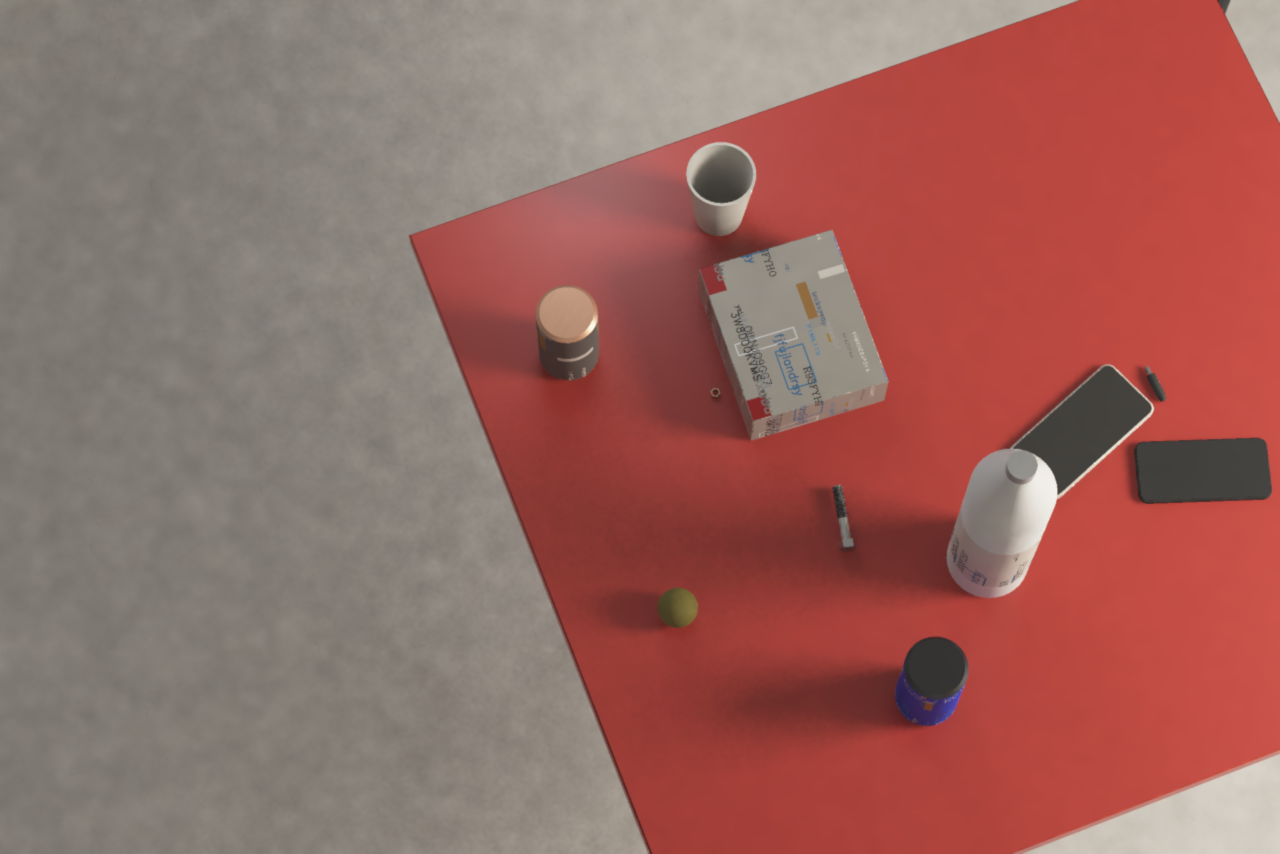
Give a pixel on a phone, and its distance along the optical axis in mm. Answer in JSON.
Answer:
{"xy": [1086, 426], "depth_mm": 3264}

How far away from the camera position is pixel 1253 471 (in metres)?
3.247

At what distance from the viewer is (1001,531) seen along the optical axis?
2994 millimetres

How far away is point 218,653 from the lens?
4.112 meters

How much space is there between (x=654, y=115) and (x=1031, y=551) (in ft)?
4.827

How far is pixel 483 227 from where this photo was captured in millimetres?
3352

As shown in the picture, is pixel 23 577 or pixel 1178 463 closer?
pixel 1178 463

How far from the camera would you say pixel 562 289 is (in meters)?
3.195

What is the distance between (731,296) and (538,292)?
0.222 m

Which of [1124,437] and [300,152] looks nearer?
[1124,437]

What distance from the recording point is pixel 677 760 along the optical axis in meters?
3.148

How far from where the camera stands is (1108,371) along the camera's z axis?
3286 millimetres

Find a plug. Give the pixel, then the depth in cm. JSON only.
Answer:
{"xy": [1155, 384], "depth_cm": 327.9}

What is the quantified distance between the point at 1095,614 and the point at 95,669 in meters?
1.531

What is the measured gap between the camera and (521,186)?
14.261 ft

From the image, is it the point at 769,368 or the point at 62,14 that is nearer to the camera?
the point at 769,368

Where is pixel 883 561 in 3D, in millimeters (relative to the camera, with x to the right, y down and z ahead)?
(261, 144, 3222)

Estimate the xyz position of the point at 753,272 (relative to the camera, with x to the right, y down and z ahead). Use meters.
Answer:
(0.123, -0.168, 3.267)

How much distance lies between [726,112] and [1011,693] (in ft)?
4.746
